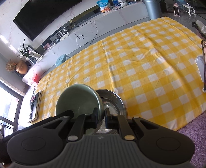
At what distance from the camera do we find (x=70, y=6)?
3.515ft

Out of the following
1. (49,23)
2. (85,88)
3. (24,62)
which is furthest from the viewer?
(24,62)

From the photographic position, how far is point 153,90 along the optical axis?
26.4cm

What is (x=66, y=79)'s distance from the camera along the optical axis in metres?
0.512

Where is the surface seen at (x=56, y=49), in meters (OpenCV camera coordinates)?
(-0.794, -0.663, 1.495)

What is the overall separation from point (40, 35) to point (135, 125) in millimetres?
2066

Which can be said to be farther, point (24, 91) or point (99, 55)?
point (24, 91)

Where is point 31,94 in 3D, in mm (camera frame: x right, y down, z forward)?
(-1579, 156, 1751)

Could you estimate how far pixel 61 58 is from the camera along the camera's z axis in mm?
1329

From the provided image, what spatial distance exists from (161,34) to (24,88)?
9.583 feet

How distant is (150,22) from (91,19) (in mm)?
1211

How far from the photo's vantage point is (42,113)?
469 millimetres

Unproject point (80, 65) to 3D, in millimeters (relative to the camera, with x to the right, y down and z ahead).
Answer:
(-114, -116, 508)

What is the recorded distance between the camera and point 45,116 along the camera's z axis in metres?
0.441

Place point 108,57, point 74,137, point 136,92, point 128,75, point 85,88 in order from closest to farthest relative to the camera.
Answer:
point 74,137
point 85,88
point 136,92
point 128,75
point 108,57

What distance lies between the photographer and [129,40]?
434mm

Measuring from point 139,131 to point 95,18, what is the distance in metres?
1.656

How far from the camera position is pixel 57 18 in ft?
4.078

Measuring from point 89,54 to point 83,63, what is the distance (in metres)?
0.062

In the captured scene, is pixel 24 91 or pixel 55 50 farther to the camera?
pixel 24 91

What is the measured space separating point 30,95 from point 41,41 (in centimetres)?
121.9

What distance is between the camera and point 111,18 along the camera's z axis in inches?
47.83

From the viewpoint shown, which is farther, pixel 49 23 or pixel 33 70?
pixel 33 70
